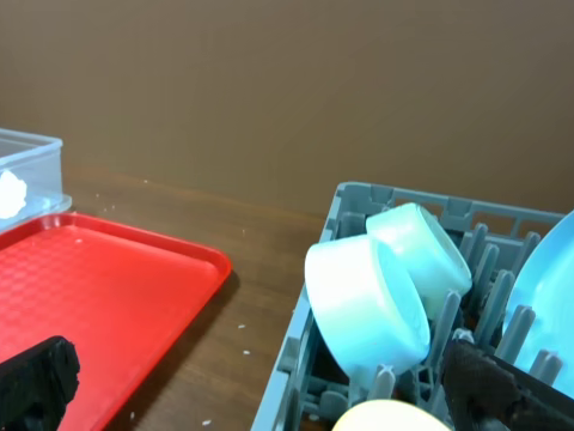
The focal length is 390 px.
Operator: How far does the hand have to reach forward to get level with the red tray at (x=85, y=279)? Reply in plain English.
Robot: Projected onto the approach axis, the distance from the fingertips to the red tray at (x=85, y=279) comes to 297 millimeters.
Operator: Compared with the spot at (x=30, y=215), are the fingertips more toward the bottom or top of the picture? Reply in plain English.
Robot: The fingertips are nearer the bottom of the picture than the spot at (x=30, y=215).
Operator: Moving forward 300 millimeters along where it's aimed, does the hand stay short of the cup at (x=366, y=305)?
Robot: no
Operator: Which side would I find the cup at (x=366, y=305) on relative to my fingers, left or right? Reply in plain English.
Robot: The side of the gripper that the cup at (x=366, y=305) is on is the right.
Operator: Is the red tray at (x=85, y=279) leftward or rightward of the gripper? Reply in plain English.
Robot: Aligning the TCP with the red tray at (x=85, y=279) requires a shift to the left.
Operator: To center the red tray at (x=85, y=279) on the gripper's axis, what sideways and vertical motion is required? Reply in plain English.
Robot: The sideways and vertical offset from the gripper's axis to the red tray at (x=85, y=279) is 199 millimeters to the left and 179 millimeters down.
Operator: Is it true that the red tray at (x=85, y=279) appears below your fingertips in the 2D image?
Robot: No.
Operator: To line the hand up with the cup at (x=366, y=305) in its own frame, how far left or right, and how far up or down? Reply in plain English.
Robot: To line the gripper up with the cup at (x=366, y=305) in its own frame, it should move 70 millimeters to the right and 89 millimeters down.
